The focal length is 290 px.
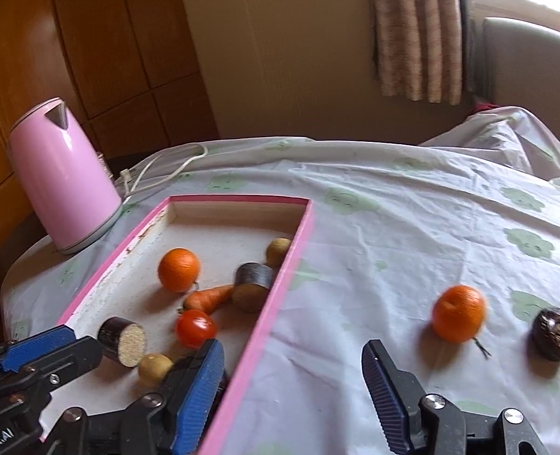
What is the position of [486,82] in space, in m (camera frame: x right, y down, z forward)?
(0.707, -0.549, 0.726)

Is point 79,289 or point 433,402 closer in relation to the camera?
point 433,402

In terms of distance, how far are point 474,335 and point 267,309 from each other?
0.142m

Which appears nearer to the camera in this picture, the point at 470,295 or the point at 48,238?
the point at 470,295

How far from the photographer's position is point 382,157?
0.385 m

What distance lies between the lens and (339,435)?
0.130 metres

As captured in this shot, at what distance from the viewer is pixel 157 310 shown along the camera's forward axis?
0.232 m

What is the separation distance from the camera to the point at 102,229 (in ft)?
1.279

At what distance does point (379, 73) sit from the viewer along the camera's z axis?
94.9 centimetres

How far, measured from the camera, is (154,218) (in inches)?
12.69

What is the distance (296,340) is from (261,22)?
1.502 m

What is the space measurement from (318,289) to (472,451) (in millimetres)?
180

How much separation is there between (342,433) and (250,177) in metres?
0.347

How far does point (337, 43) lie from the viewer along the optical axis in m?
1.065

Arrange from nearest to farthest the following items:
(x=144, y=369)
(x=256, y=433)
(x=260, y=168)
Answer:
(x=256, y=433) → (x=144, y=369) → (x=260, y=168)

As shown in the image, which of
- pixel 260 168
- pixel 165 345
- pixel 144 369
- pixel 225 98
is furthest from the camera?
pixel 225 98

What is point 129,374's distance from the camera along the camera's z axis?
0.591 ft

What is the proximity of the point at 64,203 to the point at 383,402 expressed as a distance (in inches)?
17.96

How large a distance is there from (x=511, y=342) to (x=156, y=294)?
12.08 inches

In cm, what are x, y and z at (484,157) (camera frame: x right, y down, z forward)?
(38.8, -15.2, 44.2)

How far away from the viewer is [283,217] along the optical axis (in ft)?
0.979

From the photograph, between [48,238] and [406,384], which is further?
[48,238]

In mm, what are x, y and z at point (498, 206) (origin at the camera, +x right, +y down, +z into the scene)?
(258, -35, 271)
